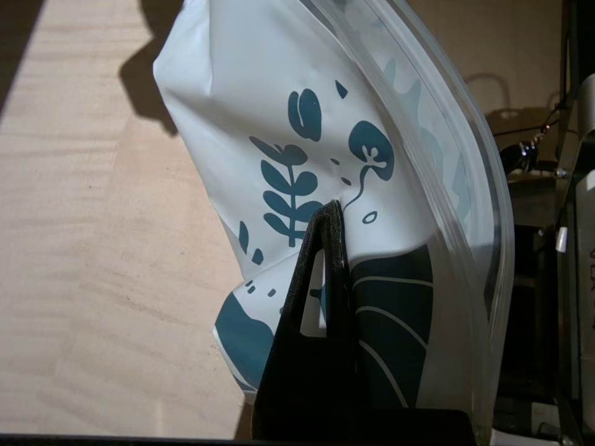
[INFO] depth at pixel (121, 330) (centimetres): 19.1
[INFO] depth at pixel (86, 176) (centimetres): 21.9
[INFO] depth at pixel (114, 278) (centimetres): 20.0
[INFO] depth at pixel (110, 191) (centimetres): 21.4
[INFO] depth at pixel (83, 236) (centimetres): 20.9
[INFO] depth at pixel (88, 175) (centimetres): 21.9
